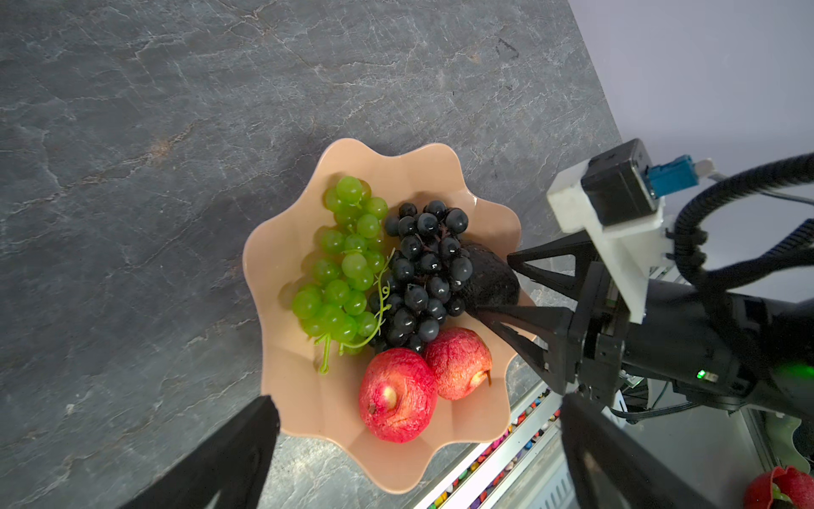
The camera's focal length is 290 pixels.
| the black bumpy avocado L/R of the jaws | right |
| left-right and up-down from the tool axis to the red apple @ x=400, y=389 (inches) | 0.2 left and 3.3 down |
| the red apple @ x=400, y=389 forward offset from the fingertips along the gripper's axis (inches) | 3.0 |
